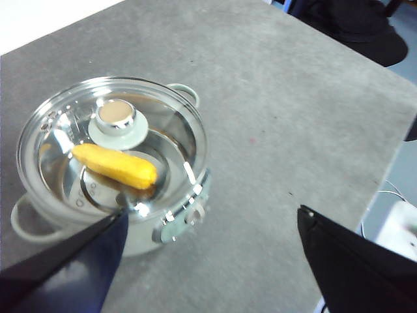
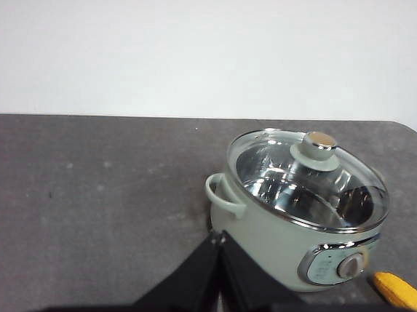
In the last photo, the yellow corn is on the right.
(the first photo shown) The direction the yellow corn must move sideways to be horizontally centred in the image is right.
